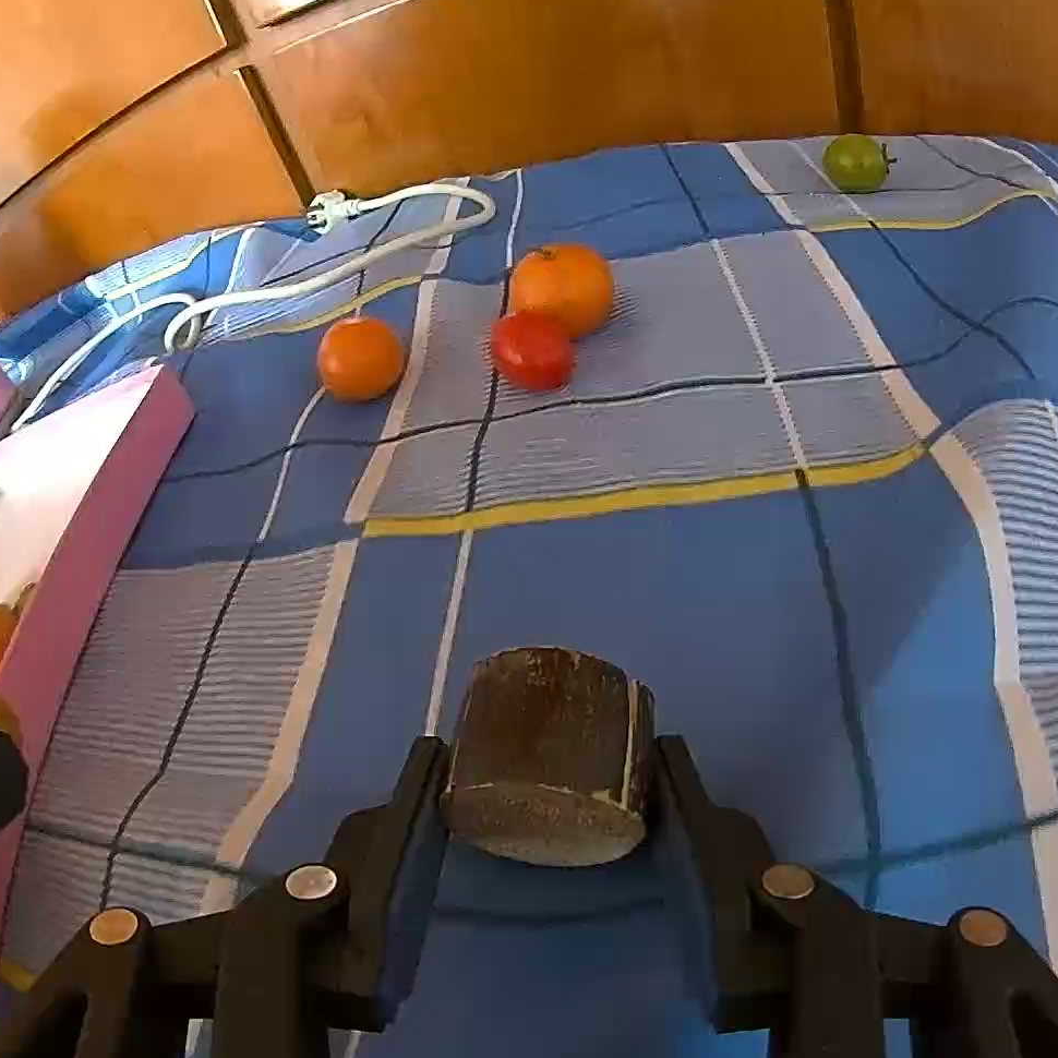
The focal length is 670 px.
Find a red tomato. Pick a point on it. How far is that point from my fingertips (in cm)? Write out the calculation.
Where the fingertips would meet: pixel (552, 759), depth ≈ 12.9 cm
Red tomato: pixel (531, 349), depth ≈ 21.4 cm
Forward = object depth - fingertip depth = 21.4 - 12.9 = 8.5 cm
Right of the fingertips ≈ -0.6 cm
Down from the fingertips ≈ -11.1 cm
Distance = √(forward² + right² + down²) = √(8.5² + (-0.6)² + (-11.1)²) = 14.0 cm
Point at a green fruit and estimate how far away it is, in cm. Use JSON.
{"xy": [856, 160], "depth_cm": 26.2}
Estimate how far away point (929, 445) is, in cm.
16.3
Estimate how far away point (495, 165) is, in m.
0.401
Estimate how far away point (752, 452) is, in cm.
18.1
